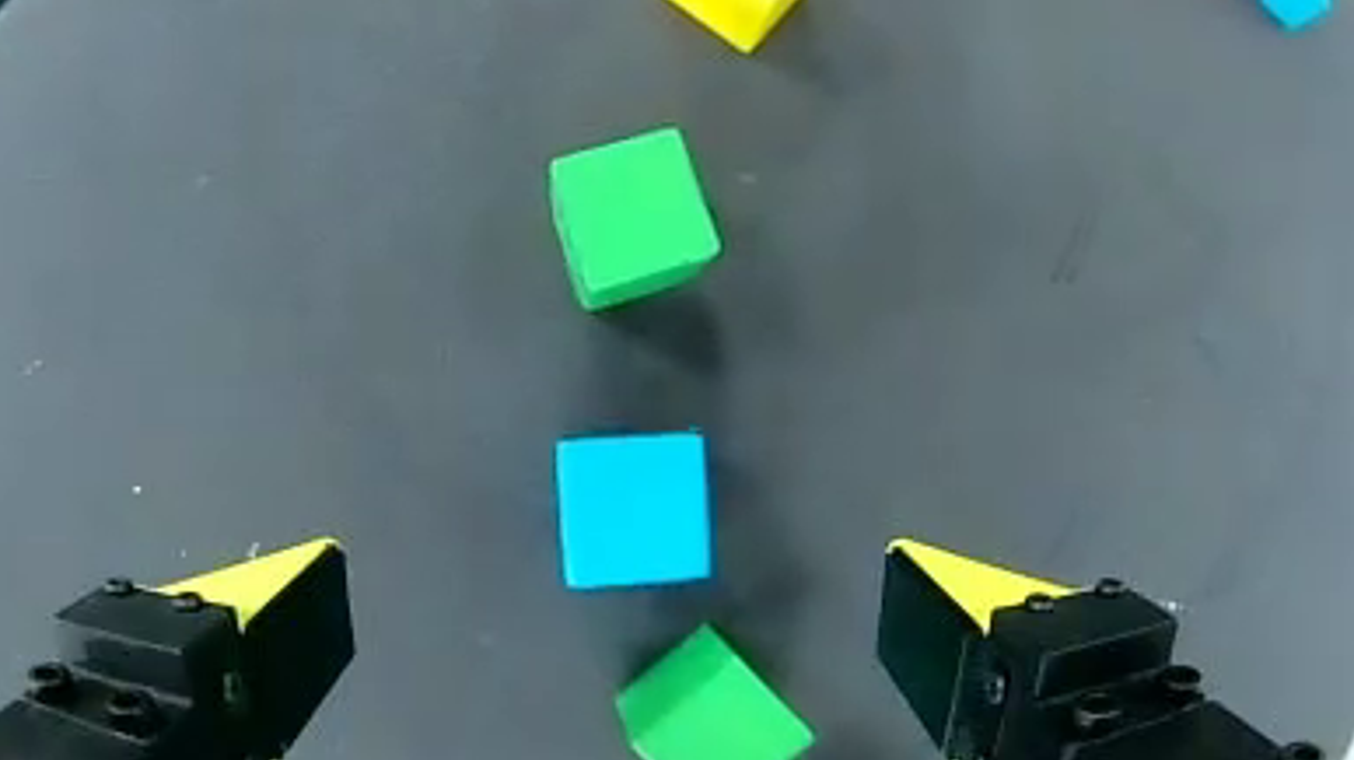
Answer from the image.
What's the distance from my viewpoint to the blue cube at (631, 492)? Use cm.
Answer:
14.5 cm
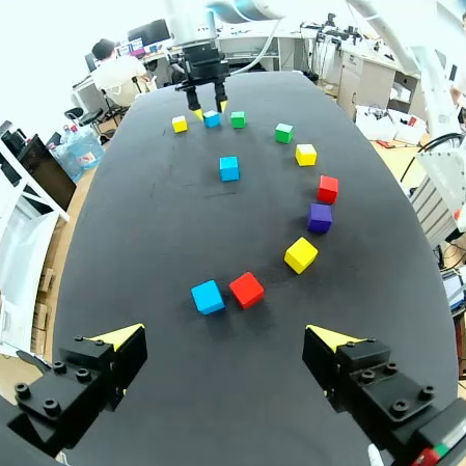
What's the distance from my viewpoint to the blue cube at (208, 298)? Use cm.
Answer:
25.3 cm
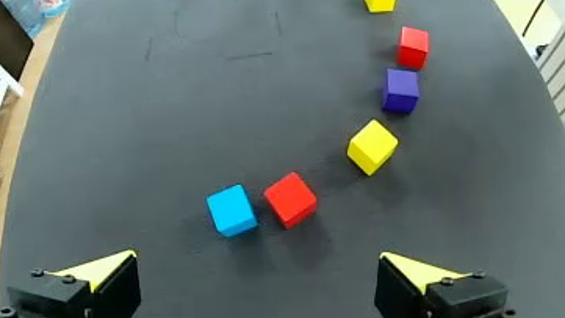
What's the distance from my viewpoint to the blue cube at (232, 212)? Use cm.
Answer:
25.3 cm
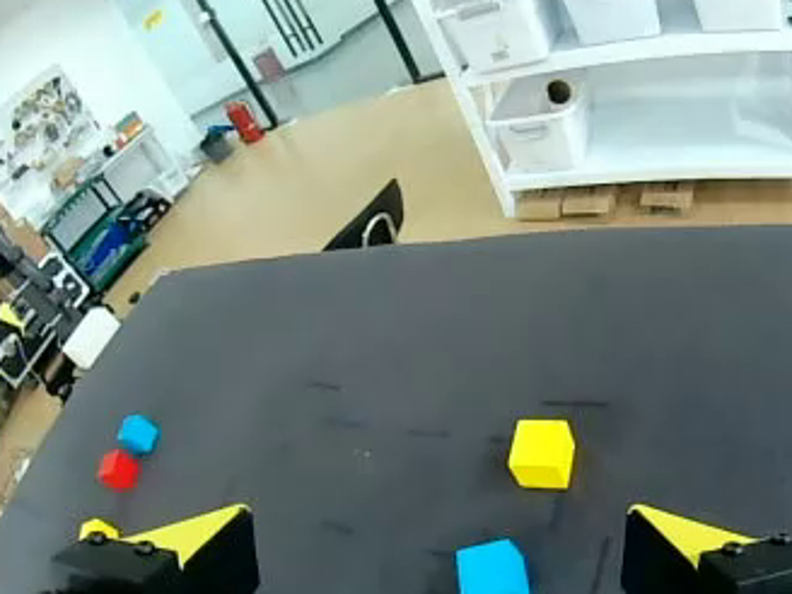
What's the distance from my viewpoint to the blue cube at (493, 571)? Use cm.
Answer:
24.0 cm
